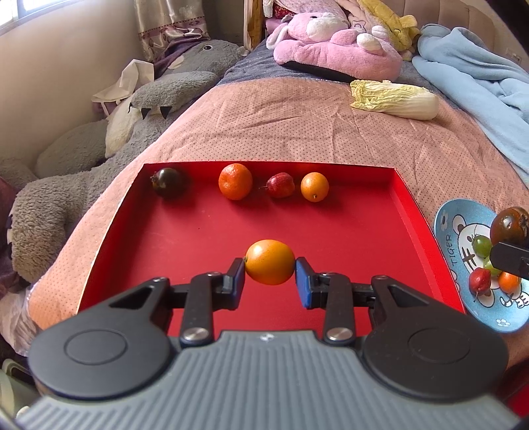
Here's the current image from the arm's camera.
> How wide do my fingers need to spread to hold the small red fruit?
It's about 33mm across.
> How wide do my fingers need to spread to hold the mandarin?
It's about 39mm across.
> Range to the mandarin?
About 268mm from the camera.
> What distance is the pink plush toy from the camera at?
Looks like 529mm.
